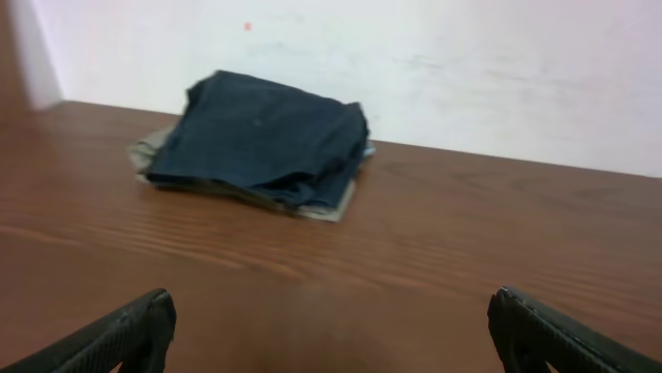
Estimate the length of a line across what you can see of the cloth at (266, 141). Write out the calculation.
True size ≈ 25.0 cm
Endpoints: (177, 126), (361, 158)
Size in pixels = √((361 − 177)² + (158 − 126)²) = 187 px
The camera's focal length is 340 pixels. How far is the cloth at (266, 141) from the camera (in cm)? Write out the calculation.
Depth = focal length × true size ÷ size in pixels = 340 × 25.0 ÷ 187 = 45.5 cm
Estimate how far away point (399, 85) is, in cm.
56.4
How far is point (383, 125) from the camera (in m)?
0.605
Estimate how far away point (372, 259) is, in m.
0.354
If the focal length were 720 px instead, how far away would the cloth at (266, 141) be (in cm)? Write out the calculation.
Depth = focal length × true size ÷ size in pixels = 720 × 25.0 ÷ 187 = 96.3 cm
